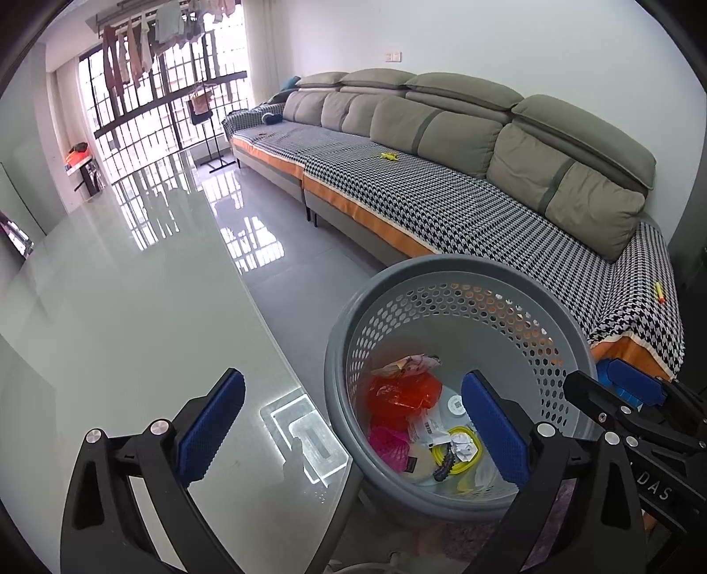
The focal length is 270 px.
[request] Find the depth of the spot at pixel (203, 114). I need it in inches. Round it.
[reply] 91 in
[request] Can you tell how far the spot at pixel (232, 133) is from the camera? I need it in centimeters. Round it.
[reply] 212 cm
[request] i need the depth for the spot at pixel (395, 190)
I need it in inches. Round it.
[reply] 37 in
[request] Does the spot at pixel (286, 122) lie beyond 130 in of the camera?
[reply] No
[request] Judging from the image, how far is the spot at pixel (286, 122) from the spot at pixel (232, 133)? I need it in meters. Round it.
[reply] 0.55 m
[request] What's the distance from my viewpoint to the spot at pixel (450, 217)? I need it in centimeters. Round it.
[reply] 82 cm
